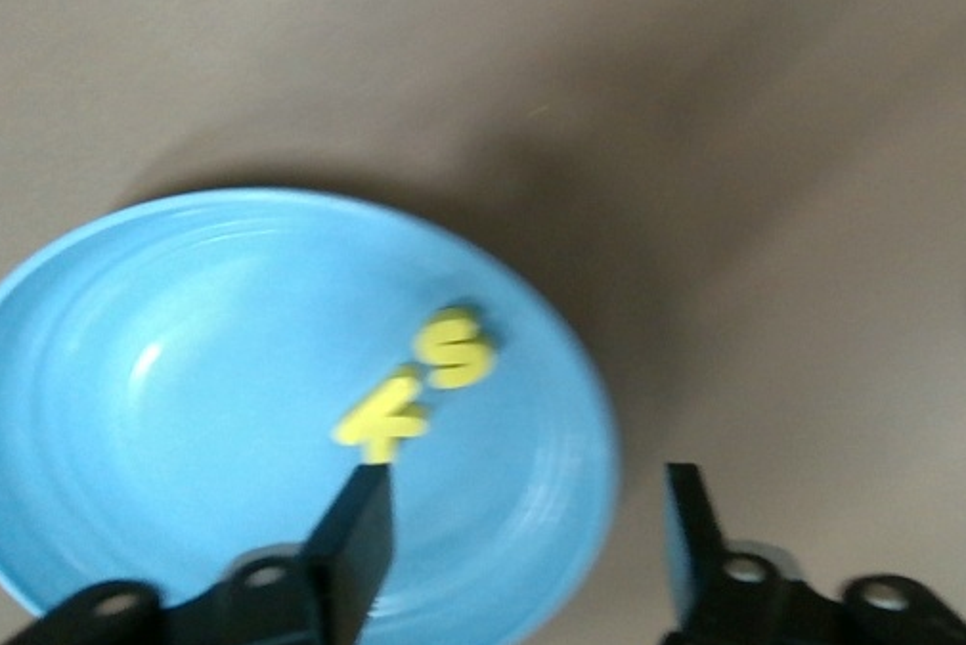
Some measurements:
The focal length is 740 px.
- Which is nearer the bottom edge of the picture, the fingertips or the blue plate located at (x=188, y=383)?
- the fingertips
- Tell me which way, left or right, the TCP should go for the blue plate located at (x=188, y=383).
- left
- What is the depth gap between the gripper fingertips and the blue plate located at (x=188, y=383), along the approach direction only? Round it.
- 7 cm
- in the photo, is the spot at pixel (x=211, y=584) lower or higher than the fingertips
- lower
